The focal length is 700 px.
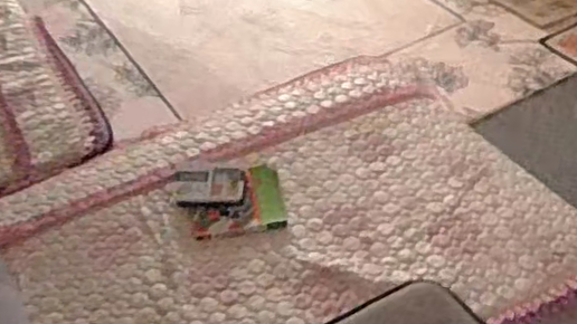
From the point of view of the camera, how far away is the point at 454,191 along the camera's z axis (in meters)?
1.61

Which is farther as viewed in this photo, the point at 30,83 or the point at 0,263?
the point at 30,83

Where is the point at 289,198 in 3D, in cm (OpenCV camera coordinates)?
(0.2, 8.6, 162.3)

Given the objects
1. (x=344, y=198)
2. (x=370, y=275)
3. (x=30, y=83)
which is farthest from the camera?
(x=30, y=83)

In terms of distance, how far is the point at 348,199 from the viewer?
1.62 m

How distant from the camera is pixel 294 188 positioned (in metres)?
1.65

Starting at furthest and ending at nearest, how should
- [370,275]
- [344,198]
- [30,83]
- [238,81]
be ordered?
[238,81] > [30,83] > [344,198] > [370,275]

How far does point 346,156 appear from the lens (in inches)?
67.91

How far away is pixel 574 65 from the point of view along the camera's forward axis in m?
2.61

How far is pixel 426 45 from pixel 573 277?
1526mm

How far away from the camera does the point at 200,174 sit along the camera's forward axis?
1.67 metres

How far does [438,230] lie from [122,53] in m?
1.75

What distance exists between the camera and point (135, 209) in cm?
162.6

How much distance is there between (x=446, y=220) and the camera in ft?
5.06

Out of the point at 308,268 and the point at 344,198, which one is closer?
the point at 308,268

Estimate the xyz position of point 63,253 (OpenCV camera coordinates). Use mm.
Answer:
(-501, 203, 1543)

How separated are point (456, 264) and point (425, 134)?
42.1 centimetres

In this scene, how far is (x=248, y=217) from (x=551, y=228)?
2.194 feet

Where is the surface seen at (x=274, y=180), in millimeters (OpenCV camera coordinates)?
(-32, 44, 1627)

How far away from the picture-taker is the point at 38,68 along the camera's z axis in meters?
2.07

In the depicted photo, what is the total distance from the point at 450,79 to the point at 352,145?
0.96 meters

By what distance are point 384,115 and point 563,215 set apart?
518 mm

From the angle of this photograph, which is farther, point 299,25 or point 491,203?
point 299,25
